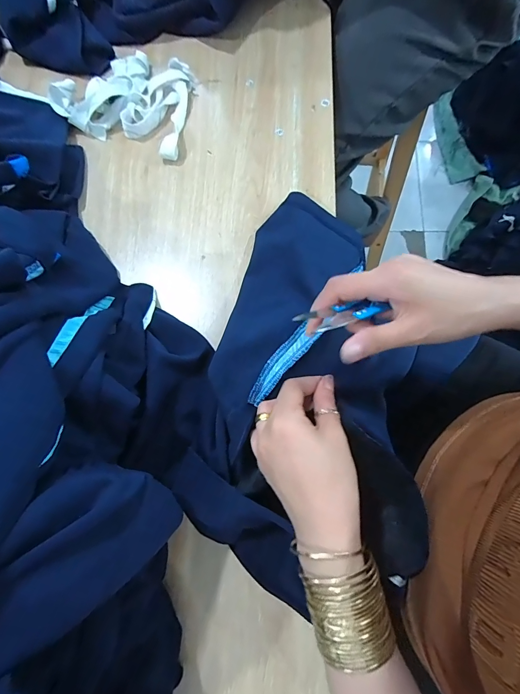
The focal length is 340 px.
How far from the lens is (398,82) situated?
0.51 m

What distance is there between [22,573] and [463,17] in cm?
75.8

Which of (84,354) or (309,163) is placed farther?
(309,163)

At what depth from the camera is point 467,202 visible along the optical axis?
129.7 centimetres

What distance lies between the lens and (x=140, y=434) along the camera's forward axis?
1.064 feet

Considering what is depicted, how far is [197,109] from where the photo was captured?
46.4 centimetres

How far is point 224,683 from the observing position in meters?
0.31

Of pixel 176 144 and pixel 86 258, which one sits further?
pixel 176 144

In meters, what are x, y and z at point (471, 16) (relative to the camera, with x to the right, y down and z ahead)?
(0.281, -0.442, 0.473)

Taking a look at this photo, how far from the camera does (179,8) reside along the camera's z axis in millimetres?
467

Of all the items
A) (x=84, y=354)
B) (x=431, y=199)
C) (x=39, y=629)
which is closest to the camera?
(x=39, y=629)

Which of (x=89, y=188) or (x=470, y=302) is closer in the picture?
(x=470, y=302)

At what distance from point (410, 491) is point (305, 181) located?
37.0 centimetres

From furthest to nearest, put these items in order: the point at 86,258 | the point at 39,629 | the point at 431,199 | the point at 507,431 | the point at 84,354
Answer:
1. the point at 431,199
2. the point at 86,258
3. the point at 507,431
4. the point at 84,354
5. the point at 39,629

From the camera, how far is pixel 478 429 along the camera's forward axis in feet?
1.09

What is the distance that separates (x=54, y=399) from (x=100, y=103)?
40.6 cm

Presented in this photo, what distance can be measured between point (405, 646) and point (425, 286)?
34.8 centimetres

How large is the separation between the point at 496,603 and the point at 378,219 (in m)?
0.77

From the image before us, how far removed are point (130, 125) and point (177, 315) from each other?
0.875 ft

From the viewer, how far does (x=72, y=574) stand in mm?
205

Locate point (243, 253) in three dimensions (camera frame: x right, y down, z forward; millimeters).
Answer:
(-21, -113, 413)

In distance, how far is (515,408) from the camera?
340mm

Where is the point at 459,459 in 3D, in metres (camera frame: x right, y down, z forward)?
(0.185, 0.104, 0.321)
